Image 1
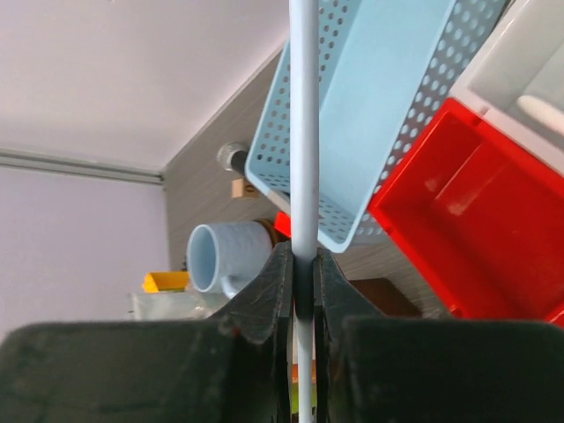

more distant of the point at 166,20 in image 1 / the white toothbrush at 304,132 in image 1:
the point at 166,20 in image 1
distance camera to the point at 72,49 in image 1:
60.1 cm
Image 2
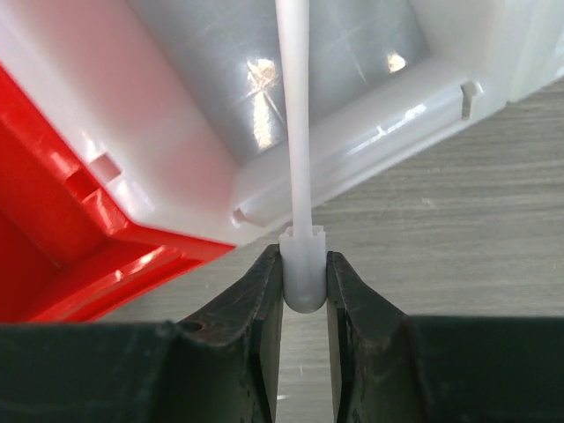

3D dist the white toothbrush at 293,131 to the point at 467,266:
14.2 cm
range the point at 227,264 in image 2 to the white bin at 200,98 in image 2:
8.9 cm
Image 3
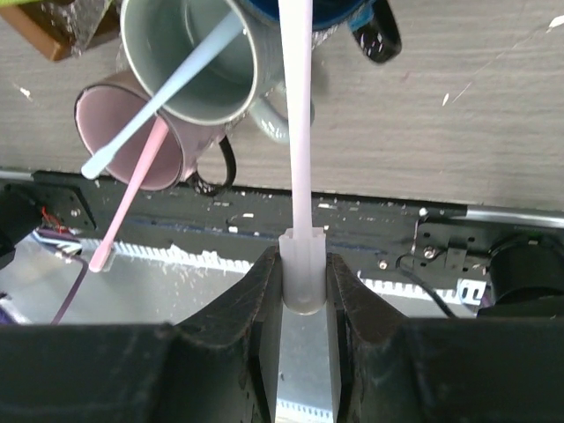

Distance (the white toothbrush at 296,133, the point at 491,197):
27.1 cm
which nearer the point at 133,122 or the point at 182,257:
the point at 133,122
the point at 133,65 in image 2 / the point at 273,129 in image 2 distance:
6.3 cm
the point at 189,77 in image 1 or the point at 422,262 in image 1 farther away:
the point at 189,77 in image 1
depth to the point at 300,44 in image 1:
9.9 cm
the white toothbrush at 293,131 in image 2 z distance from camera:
11.0 cm
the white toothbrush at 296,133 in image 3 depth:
11.5 cm
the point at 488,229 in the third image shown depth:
33.1 cm
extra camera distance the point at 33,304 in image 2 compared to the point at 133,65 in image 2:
6.3 cm
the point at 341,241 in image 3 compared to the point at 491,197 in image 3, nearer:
the point at 491,197 in image 3
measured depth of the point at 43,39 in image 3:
27.5 cm
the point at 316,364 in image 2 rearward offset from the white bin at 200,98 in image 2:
6.3 cm
